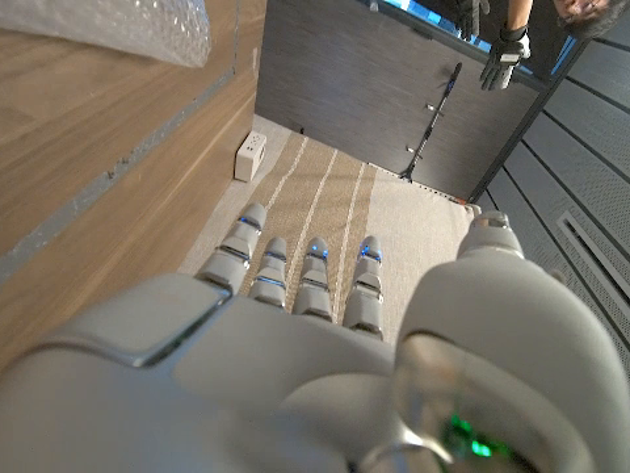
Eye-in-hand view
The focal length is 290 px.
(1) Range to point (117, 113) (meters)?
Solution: 0.309
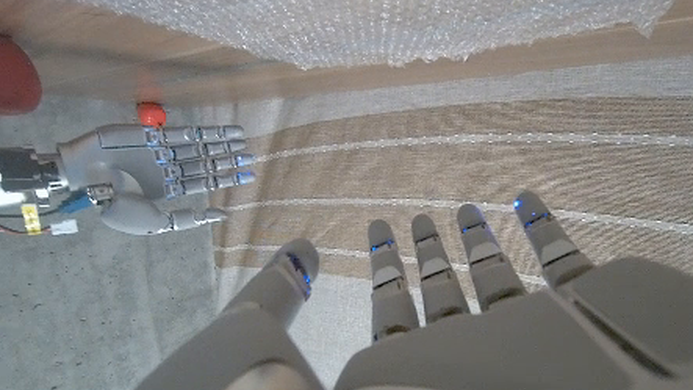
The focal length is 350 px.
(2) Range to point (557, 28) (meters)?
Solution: 0.326
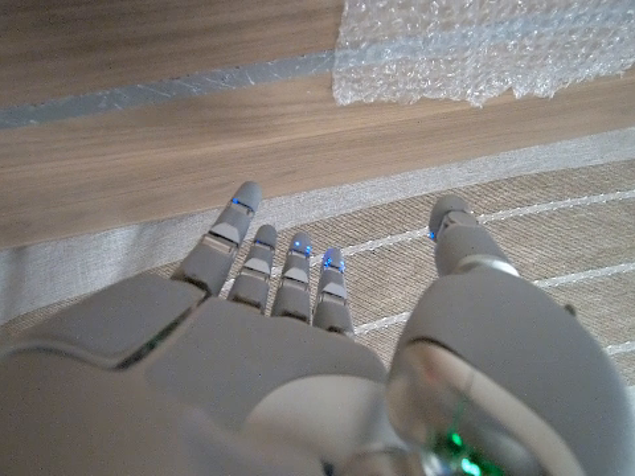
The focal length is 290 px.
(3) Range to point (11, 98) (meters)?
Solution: 0.177
